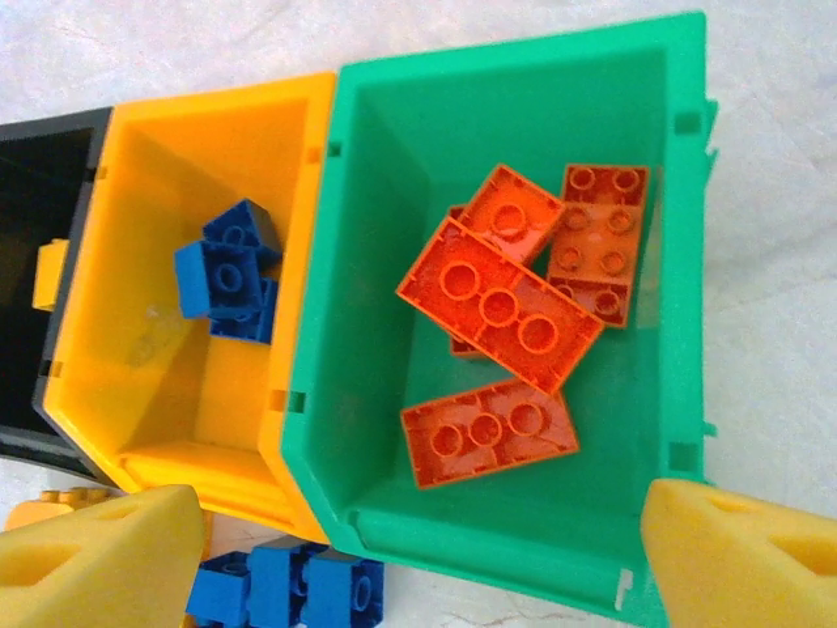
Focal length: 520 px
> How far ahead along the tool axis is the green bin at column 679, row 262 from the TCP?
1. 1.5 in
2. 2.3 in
2
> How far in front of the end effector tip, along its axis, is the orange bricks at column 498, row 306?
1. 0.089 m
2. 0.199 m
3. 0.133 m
1
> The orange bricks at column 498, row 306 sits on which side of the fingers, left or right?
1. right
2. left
1
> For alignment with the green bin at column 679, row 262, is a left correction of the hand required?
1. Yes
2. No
2
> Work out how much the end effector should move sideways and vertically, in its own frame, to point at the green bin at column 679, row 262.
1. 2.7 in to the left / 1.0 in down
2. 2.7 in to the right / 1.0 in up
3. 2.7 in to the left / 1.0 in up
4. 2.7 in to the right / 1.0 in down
2
